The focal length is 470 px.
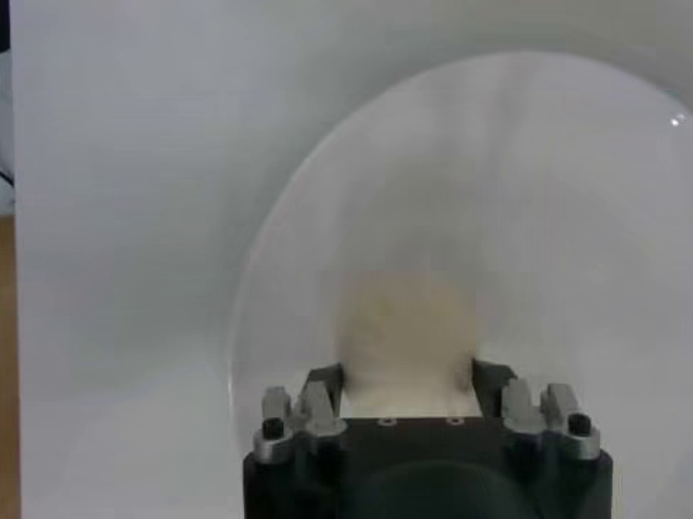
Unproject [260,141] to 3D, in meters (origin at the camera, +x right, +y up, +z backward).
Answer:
(-0.042, 0.059, -0.238)

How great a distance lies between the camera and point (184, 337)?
23.7 centimetres

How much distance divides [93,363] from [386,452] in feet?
0.527

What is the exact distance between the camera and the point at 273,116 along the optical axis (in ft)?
0.781

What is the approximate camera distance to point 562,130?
0.236m

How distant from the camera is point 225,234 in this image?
0.779 feet

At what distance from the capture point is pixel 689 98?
0.856 feet

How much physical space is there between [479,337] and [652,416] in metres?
0.124

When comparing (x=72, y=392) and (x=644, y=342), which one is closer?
(x=72, y=392)

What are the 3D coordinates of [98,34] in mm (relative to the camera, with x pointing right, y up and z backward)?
(-116, 105, -229)

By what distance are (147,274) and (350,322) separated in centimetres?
10.4

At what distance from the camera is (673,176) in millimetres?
242

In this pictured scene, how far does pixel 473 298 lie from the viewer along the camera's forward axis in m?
0.247

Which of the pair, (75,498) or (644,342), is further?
(644,342)

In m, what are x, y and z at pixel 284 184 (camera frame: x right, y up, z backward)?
(-0.031, 0.038, -0.239)

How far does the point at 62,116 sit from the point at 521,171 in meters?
0.226

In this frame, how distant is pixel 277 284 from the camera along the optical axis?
22.3 centimetres

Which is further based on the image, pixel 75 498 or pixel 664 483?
pixel 664 483

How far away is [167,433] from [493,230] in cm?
19.7

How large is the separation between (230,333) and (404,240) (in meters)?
0.096

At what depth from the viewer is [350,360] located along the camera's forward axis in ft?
0.819
